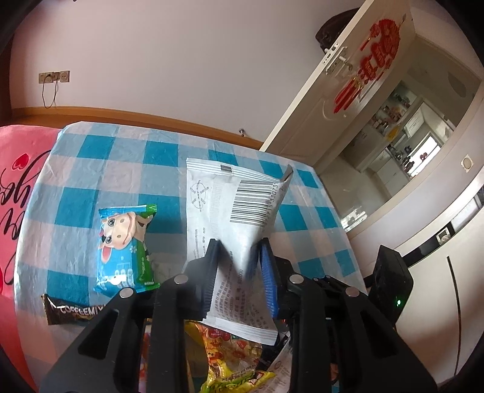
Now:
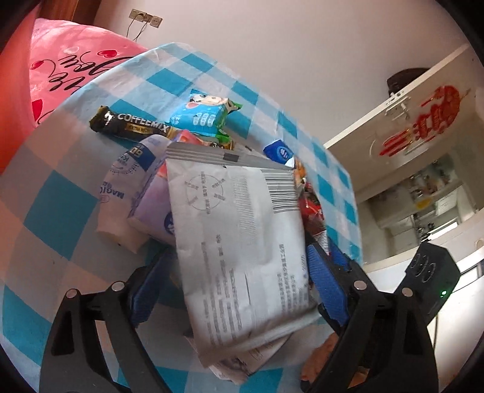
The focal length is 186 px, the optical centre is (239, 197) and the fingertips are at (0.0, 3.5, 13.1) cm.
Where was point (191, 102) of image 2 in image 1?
[104, 245]
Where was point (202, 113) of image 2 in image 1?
[119, 270]
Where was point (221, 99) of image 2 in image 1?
[129, 220]
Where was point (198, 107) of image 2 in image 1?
[112, 258]
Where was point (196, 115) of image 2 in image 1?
[115, 276]
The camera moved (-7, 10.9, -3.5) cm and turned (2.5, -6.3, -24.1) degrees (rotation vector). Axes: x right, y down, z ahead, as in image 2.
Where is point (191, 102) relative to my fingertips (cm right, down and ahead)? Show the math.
Match in image 1: (104, 245)
Lens distortion: too large to triangulate
Depth by eye ≈ 19.1 cm
Right of the camera ≈ -5.6 cm
Down from the camera ≈ -11.0 cm
From the fingertips = (right, down, depth) − fingertips = (-5.6, -11.0, 19.1) − (0.0, 3.5, 13.1) = (-5.6, -14.5, 6.0) cm
Would the fingertips close on that exact spot? no
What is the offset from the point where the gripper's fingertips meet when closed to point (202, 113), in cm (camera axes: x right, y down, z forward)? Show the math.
Match in image 1: (119, 270)
Lens distortion: too large to triangulate
Depth by eye ≈ 17.2 cm
Right of the camera ≈ -3.7 cm
Down from the camera ≈ -8.5 cm
From the fingertips = (right, down, depth) − fingertips = (-3.7, -8.5, 17.2) − (0.0, 3.5, 13.1) = (-3.7, -12.0, 4.1) cm
Would the fingertips close on that exact spot? no
